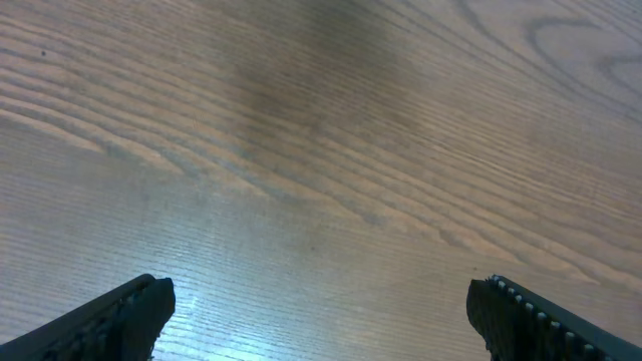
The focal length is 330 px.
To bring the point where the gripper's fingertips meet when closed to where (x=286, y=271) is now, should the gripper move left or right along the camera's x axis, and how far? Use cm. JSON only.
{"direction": "left", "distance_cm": 3.1}

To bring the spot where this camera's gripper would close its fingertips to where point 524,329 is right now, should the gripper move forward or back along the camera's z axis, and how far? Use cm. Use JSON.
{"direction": "back", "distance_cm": 2.2}

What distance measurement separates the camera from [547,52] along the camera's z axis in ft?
1.169

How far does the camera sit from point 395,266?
12.08 inches

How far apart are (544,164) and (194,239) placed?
1.184 ft

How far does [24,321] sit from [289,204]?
8.43 inches

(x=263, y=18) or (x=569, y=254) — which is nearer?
(x=263, y=18)

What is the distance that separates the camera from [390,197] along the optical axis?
1.010ft

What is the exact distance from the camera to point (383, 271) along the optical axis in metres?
0.304

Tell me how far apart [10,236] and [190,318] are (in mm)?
144

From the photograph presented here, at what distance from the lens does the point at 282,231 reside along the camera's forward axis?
11.18 inches

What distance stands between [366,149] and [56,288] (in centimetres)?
27.3

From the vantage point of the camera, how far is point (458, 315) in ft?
1.051

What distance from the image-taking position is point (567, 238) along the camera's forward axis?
1.158ft

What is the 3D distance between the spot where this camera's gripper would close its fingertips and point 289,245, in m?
0.193

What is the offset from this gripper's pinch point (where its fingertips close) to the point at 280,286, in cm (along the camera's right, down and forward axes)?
(-3.6, 5.7, 18.7)

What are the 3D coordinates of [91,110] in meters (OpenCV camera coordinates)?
(-0.182, -0.055, 0.253)

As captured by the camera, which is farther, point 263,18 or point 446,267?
point 446,267

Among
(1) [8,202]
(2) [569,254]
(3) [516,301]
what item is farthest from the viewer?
(2) [569,254]

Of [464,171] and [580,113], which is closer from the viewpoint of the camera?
[464,171]

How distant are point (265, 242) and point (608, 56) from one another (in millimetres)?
441

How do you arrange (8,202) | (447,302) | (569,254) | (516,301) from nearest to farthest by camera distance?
(516,301) < (8,202) < (447,302) < (569,254)

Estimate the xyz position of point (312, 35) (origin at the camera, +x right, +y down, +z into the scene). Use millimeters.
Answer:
(-10, -133, 296)

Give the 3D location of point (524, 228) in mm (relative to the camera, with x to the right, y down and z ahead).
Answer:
(211, 50, 341)

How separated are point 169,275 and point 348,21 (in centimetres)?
27.4

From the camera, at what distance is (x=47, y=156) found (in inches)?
9.66

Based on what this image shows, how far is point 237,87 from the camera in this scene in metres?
0.279
